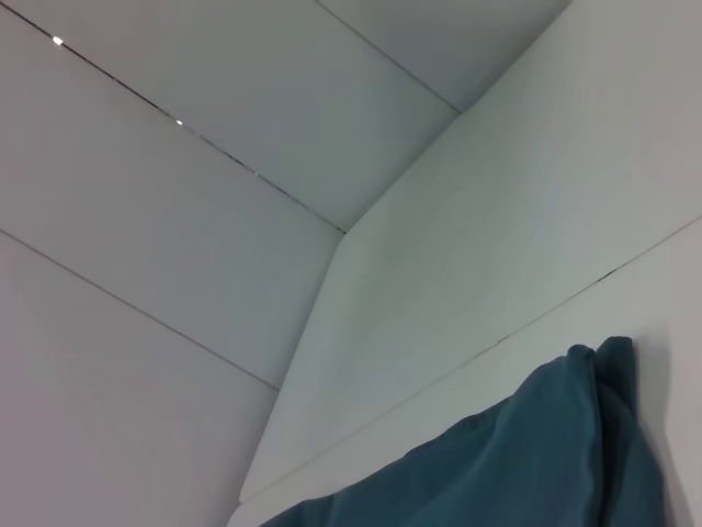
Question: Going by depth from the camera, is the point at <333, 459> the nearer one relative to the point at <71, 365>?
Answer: yes

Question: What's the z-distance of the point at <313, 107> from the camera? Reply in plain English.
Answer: About 111.6 cm from the camera.

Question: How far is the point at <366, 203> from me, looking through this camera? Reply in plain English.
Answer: The depth is 124.6 cm.

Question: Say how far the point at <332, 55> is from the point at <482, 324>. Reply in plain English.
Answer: Just about 59.6 cm.

